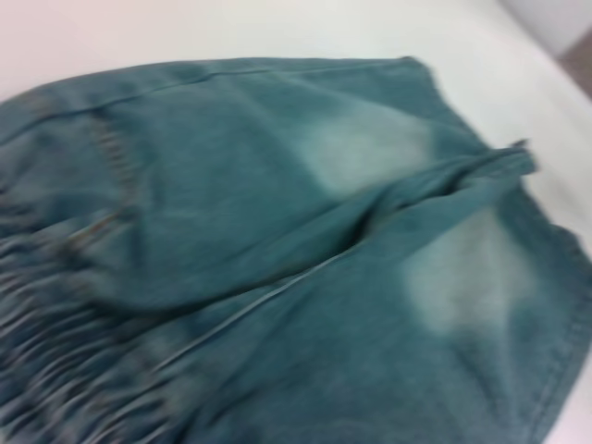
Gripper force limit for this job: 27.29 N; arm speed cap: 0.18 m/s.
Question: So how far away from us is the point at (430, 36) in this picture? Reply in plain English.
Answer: About 66.5 cm from the camera.

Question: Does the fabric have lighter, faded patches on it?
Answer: Yes, it does.

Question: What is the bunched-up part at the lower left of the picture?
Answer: It looks like the gathered elastic waistband of the garment.

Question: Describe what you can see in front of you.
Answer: A blue-green denim garment, which looks like a pair of shorts, is lying on a white surface. It has faded patches on the legs and a gathered, elastic-looking section at the left. The picture is a little blurry.

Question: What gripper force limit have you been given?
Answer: 27.29 N

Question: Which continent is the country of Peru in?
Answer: Peru is in South America.

